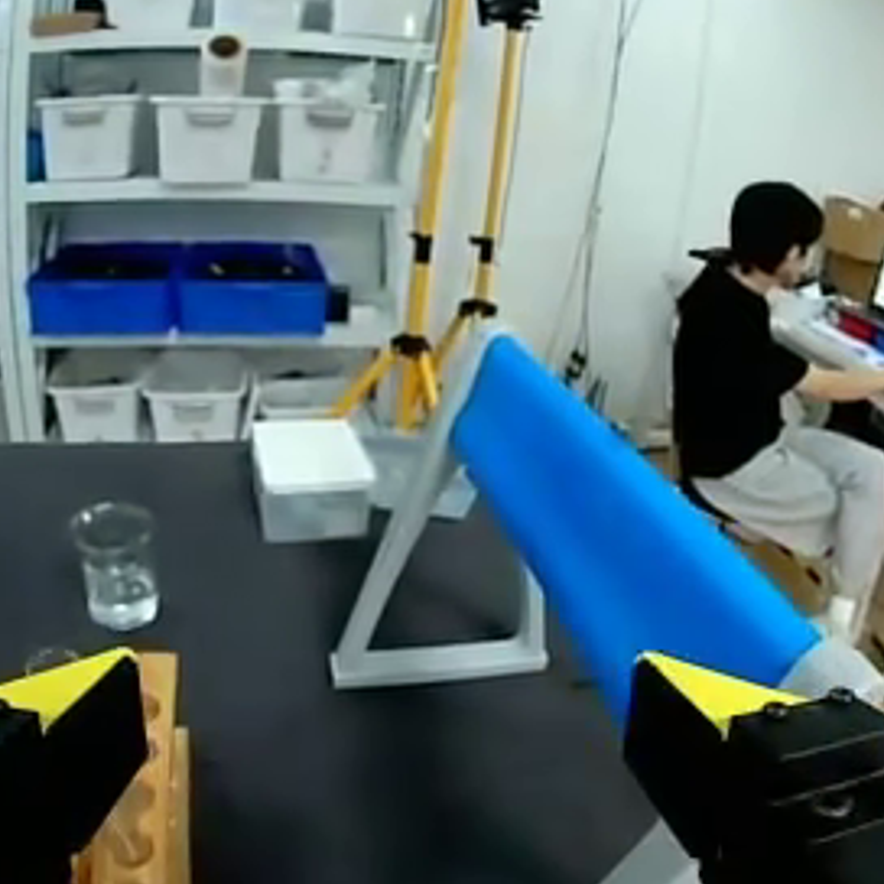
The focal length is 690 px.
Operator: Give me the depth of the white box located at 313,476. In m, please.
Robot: 0.629m
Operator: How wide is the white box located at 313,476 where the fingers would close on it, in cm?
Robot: 11.0cm
